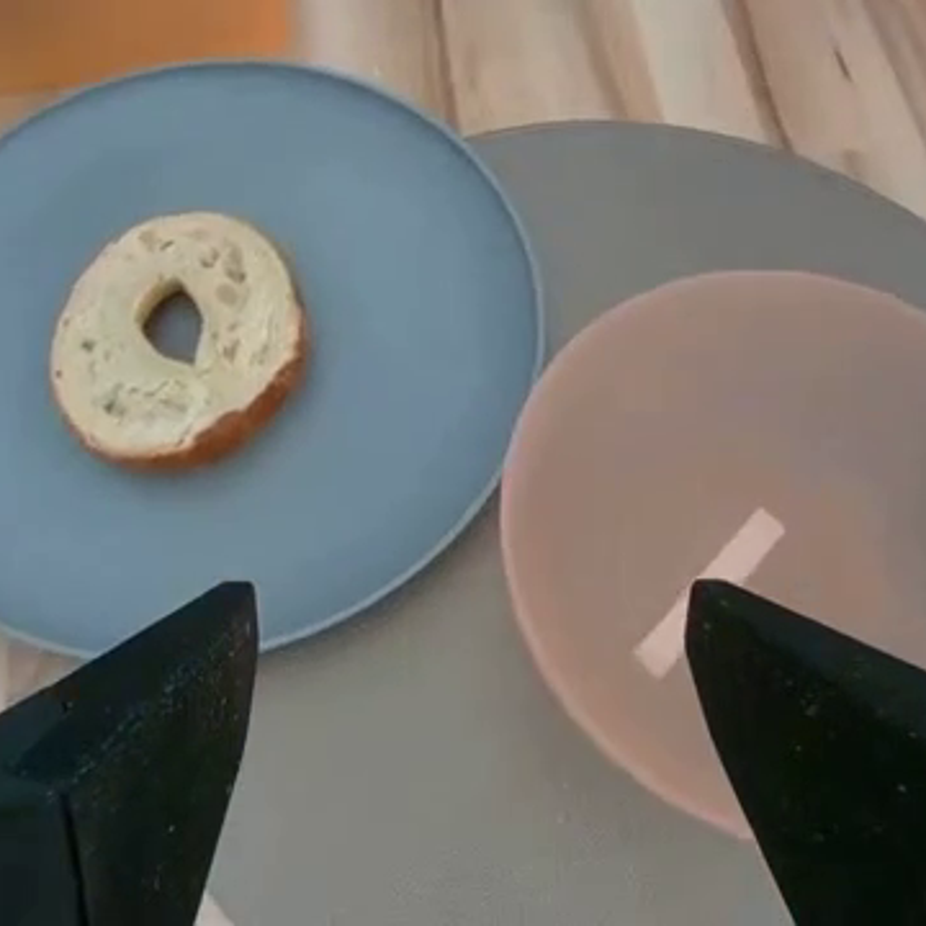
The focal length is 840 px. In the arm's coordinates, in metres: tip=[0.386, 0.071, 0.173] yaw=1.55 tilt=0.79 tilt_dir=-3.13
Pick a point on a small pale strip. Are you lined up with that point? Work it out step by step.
Small pale strip: pixel (749, 546)
Where the gripper would land if lowered vertically: (457, 758)
Offset right in the picture ≈ 0.106 m
Offset up in the picture ≈ 0.072 m
Picture right, in the arm's axes = (cos(yaw), sin(yaw)) = (cos(1.55), sin(1.55)) = (0.021, 1.000)
Picture up, in the arm's axes = (-sin(yaw), cos(yaw)) = (-1.000, 0.021)
Move = offset right × picture right + offset up × picture up = 0.106 × (0.021, 1.000) + 0.072 × (-1.000, 0.021) = (-0.070, 0.108) m
Goal = tip + move = (0.386, 0.071) + (-0.070, 0.108) = (0.316, 0.179) m
Length of the move = √((-0.070)² + 0.108²) = 0.129 m
Lined up (within 0.02 m)? 0.129 ≥ 0.02, so no
